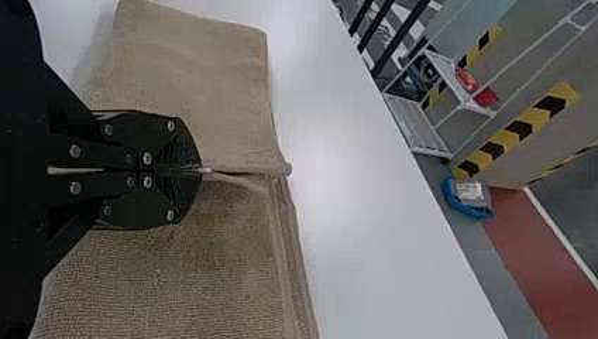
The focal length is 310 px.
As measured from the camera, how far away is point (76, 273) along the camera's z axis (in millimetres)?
192

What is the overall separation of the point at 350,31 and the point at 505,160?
139.2cm

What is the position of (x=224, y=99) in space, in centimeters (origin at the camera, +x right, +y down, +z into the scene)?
(-8.7, -7.6, 33.7)

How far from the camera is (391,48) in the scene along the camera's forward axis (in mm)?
2175

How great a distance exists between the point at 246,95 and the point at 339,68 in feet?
0.774

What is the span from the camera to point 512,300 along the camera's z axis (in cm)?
164.0

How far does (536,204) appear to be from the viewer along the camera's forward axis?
98.04 inches

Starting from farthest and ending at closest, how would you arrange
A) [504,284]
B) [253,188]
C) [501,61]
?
[501,61], [504,284], [253,188]

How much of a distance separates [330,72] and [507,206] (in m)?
2.321

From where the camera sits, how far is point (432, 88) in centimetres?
238.9

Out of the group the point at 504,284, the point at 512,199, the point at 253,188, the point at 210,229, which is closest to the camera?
the point at 210,229

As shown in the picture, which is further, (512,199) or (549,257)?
(512,199)

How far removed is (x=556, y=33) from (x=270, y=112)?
6.646 ft

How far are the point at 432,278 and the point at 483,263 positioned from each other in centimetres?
171.7

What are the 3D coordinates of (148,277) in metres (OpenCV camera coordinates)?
(-0.106, 0.075, 0.207)

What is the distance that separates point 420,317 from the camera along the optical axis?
287 mm

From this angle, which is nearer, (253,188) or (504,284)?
(253,188)

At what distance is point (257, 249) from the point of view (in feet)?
0.830

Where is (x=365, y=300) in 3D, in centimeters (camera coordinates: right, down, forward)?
(5.6, 11.8, 27.3)

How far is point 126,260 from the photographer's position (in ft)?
0.683

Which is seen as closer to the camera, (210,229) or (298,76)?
(210,229)

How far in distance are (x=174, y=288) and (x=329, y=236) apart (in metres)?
0.146

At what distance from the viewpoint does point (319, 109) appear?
0.428 metres
